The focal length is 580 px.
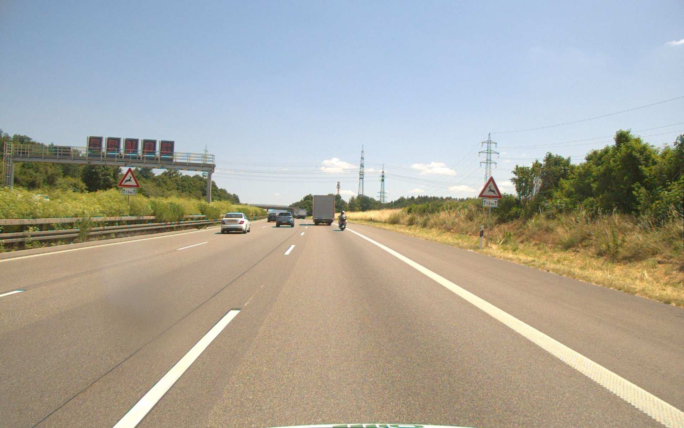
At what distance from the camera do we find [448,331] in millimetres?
7498

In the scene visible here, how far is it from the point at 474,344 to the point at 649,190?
58.5ft

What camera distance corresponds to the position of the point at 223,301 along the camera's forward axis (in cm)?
979

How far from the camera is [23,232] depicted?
19.8m

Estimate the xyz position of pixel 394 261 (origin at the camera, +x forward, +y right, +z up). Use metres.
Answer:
(18.00, 1.46, -1.53)

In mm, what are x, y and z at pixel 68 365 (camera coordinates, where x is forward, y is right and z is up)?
(5656, -2739, -1451)

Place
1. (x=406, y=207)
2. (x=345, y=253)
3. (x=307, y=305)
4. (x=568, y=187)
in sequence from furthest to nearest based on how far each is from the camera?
(x=406, y=207), (x=568, y=187), (x=345, y=253), (x=307, y=305)

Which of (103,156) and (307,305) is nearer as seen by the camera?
(307,305)

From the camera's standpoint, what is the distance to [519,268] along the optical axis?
16.2 metres

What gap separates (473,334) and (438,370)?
6.00 ft

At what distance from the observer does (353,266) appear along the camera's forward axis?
16439mm

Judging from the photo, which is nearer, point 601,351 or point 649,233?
point 601,351

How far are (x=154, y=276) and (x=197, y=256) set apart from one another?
20.1 ft

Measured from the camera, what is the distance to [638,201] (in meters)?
22.9

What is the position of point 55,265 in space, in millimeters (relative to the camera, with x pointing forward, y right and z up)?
(15959, -8112, -1464)

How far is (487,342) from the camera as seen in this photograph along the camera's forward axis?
22.5 ft

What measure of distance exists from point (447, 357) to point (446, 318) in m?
2.39

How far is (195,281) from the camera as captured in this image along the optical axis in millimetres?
12274

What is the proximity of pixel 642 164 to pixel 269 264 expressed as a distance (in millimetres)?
15619

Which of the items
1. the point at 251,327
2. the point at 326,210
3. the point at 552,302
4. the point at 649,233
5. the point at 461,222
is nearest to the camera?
the point at 251,327

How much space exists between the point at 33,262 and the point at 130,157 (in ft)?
158

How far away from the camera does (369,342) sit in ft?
22.2

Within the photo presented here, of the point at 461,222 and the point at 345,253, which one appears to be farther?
the point at 461,222
